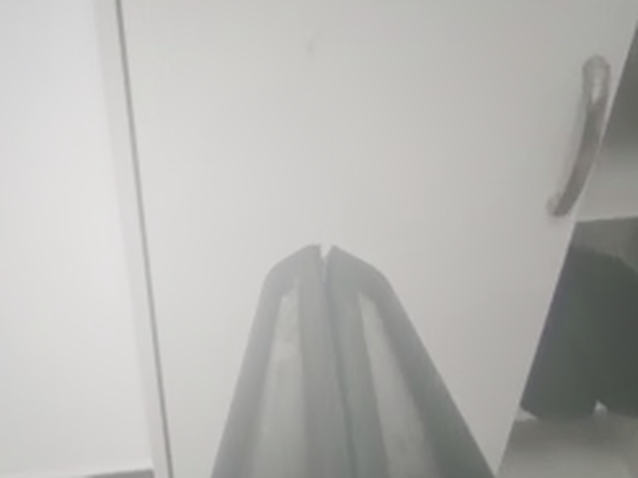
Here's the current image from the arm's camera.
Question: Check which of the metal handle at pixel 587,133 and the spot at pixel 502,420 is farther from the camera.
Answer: The spot at pixel 502,420

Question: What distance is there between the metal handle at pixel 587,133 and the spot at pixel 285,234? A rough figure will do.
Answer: Approx. 17 cm

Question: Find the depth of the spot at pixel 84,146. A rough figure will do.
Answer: Approx. 74 cm

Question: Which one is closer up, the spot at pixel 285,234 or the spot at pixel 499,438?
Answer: The spot at pixel 285,234

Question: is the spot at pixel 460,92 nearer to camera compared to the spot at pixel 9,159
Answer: Yep

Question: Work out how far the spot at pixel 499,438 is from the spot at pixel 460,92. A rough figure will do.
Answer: Approx. 31 cm

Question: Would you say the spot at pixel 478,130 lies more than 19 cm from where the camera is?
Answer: Yep

